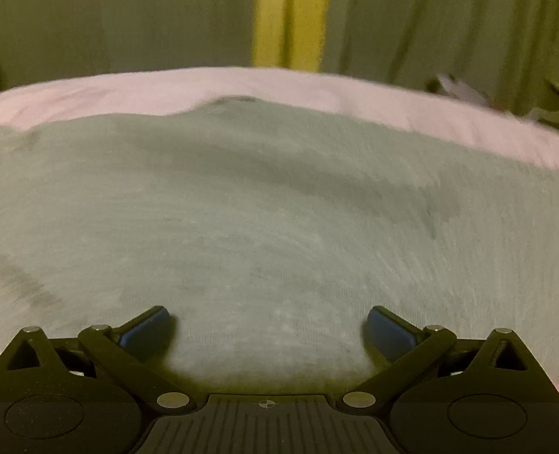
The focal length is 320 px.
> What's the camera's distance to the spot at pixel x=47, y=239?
163 millimeters
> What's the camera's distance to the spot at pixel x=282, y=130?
247 millimeters
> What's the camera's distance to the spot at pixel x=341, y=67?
1146 millimeters
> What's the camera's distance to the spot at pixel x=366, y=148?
240 millimeters
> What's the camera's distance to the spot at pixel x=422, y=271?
174 millimeters
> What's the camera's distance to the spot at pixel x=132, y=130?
212 millimeters
